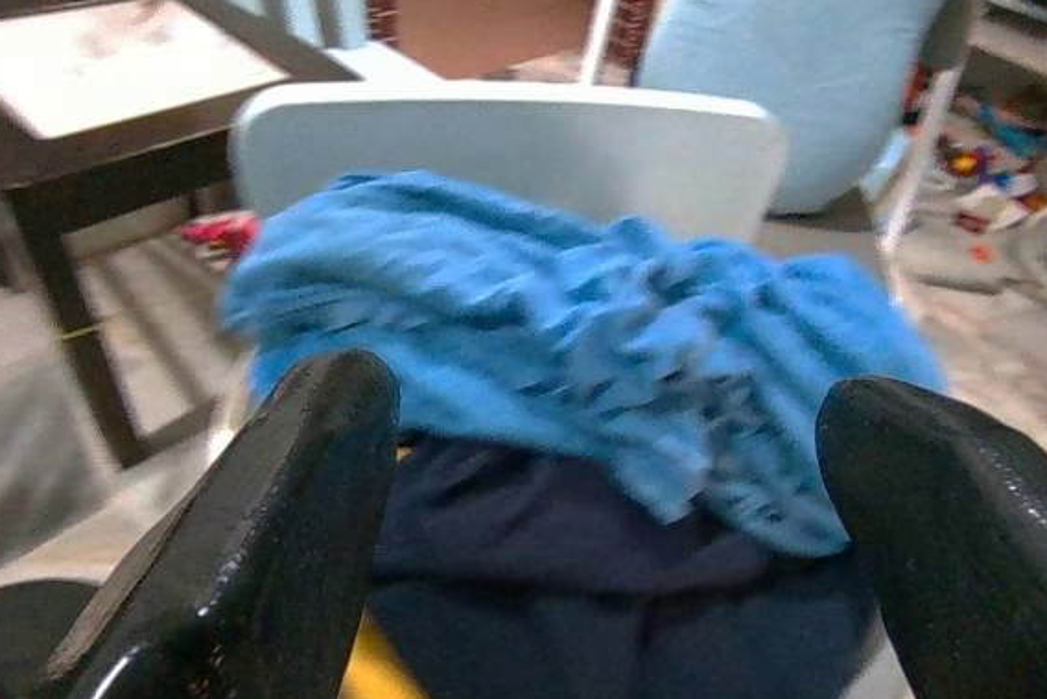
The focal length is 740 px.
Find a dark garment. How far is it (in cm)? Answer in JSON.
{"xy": [603, 648], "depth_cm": 25.6}
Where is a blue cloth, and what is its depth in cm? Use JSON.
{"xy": [799, 15], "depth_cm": 83.9}
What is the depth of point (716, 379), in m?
0.287
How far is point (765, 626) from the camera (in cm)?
29.9
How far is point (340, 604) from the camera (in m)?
0.078
